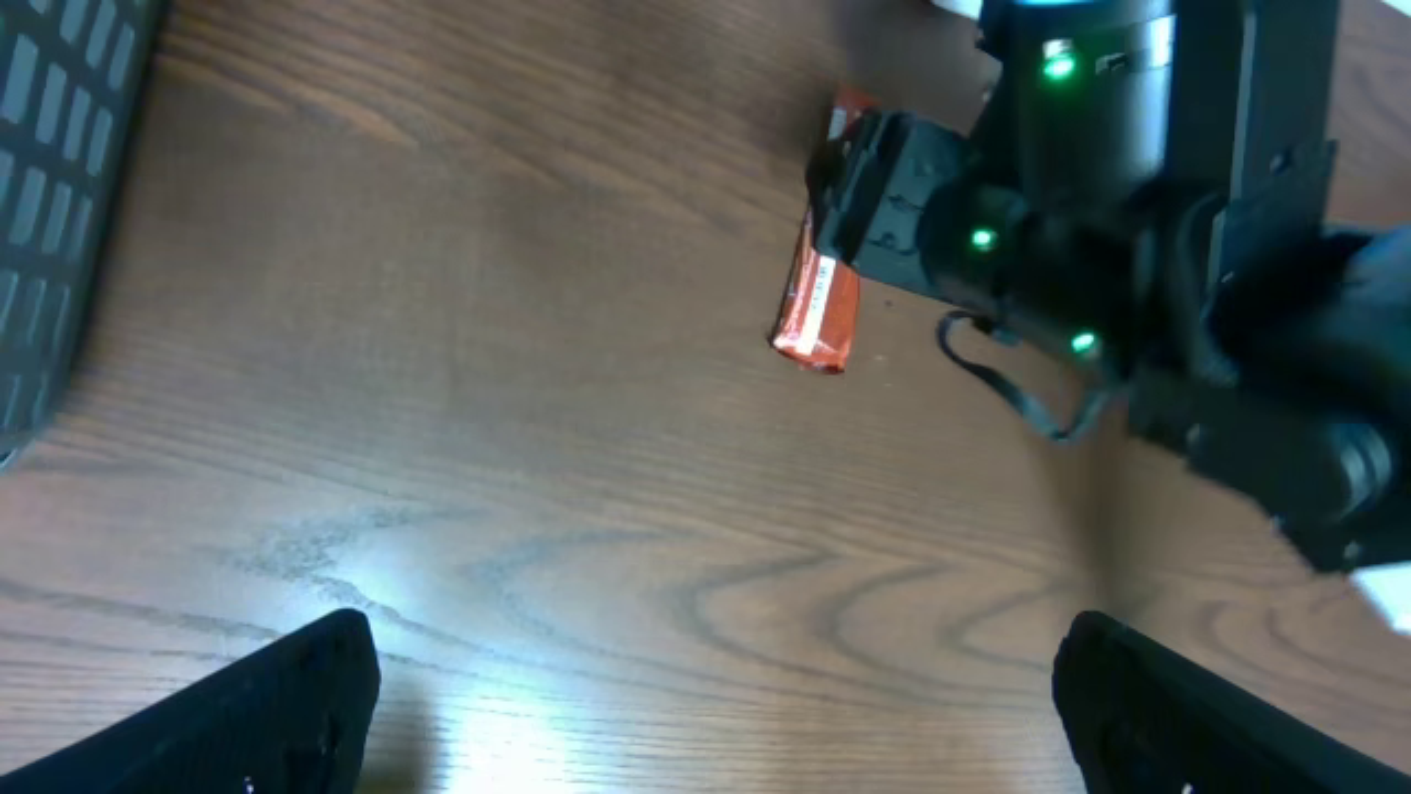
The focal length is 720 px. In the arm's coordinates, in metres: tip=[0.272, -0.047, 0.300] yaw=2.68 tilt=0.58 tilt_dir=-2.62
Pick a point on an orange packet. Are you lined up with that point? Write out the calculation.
Orange packet: at (816, 327)
Spot straight below the gripper: (512, 466)
Offset right in the image ≈ 0.179 m
Offset up in the image ≈ 0.083 m
Image right, in the arm's axes = (cos(yaw), sin(yaw)) = (cos(2.68), sin(2.68)) = (-0.895, 0.445)
Image up, in the arm's axes = (-sin(yaw), cos(yaw)) = (-0.445, -0.895)
Move = offset right × image right + offset up × image up = 0.179 × (-0.895, 0.445) + 0.083 × (-0.445, -0.895) = (-0.197, 0.005) m
New position = tip + move = (0.272, -0.047) + (-0.197, 0.005) = (0.075, -0.042) m
Distance to move = √((-0.197)² + 0.005²) = 0.197 m
Lined up (within 0.02 m)? 0.197 ≥ 0.02, so no
